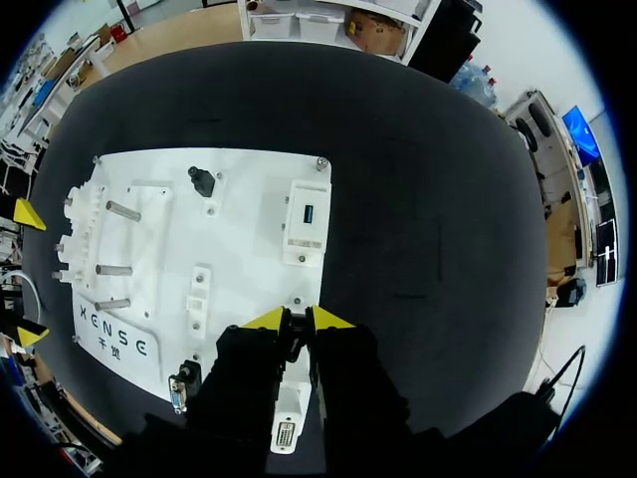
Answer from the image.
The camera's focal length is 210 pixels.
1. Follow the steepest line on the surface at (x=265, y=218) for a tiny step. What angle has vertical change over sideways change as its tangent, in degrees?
2 deg
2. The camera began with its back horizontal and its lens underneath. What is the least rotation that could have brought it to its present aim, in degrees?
10 deg
